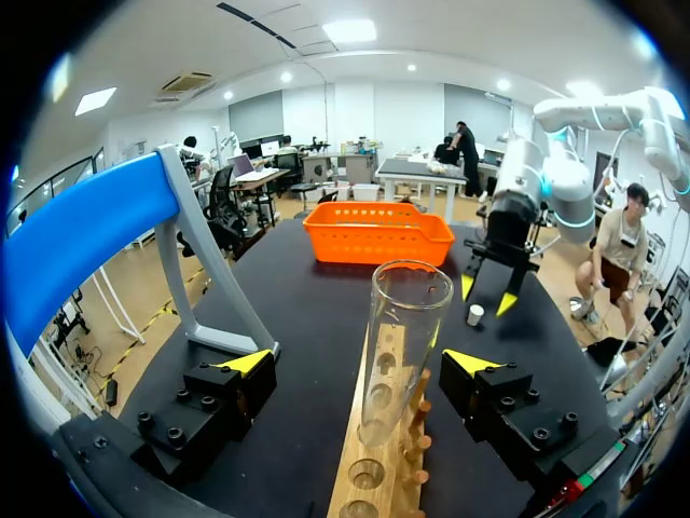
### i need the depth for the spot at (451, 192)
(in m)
1.714 metres

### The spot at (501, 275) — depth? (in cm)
41.7 centimetres

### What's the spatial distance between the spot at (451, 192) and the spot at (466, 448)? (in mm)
1887 millimetres

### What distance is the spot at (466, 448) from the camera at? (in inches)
6.2 inches

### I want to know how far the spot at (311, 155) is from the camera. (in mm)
3812 millimetres

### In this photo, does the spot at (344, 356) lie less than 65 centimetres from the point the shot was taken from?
yep

